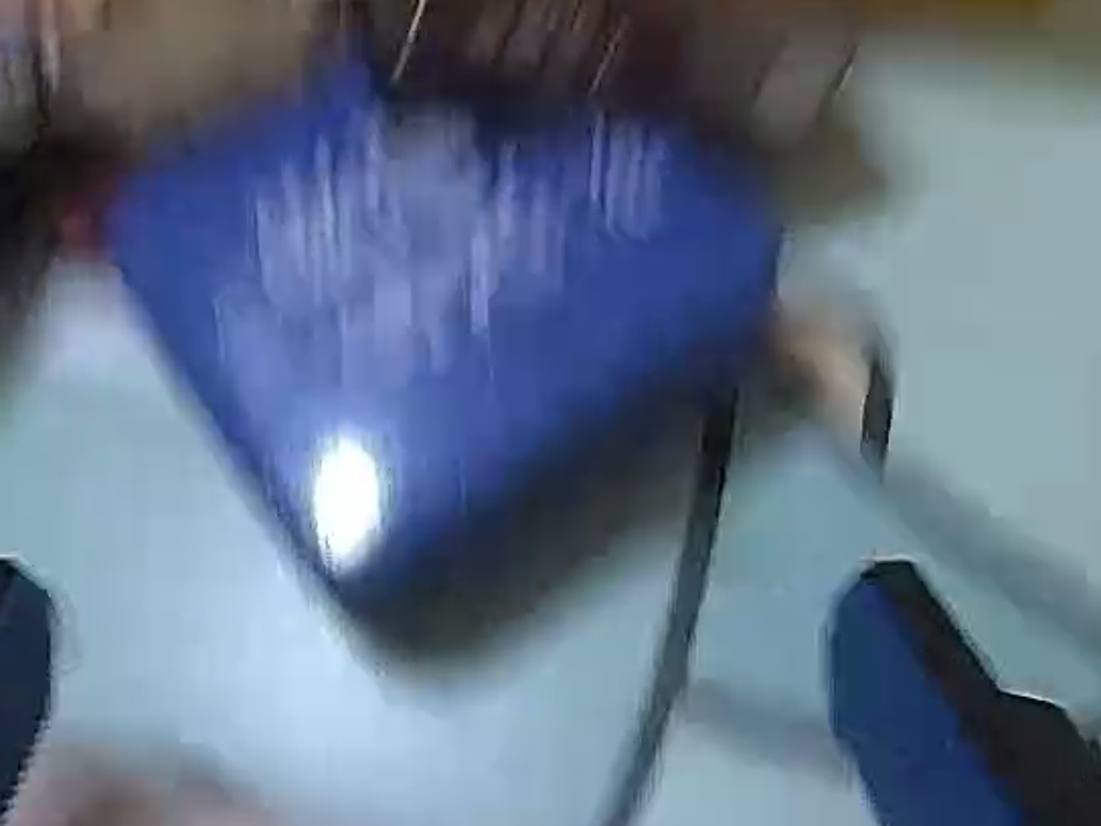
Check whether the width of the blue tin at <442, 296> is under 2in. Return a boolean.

false

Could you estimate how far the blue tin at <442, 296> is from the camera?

About 14.4cm from the camera.

